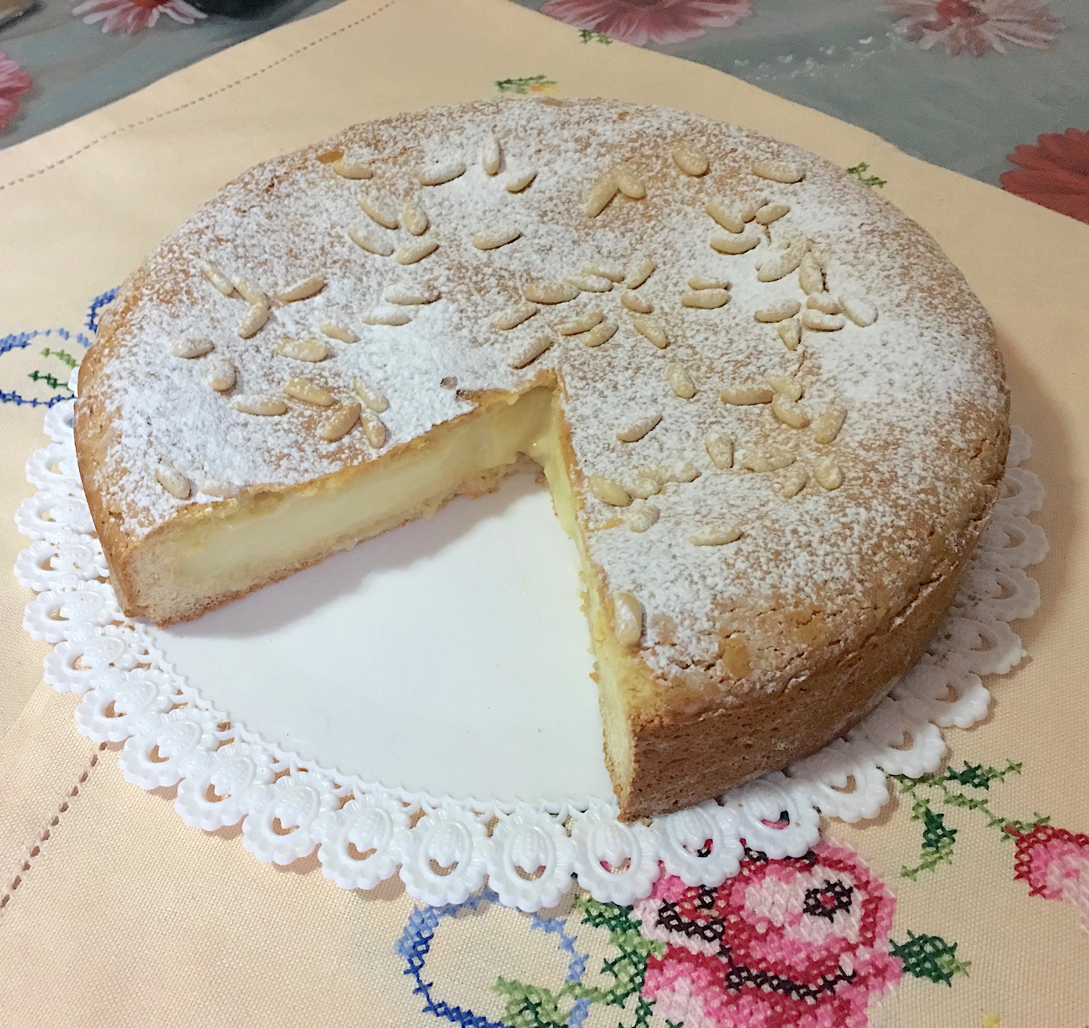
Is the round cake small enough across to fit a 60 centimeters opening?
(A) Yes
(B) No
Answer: A
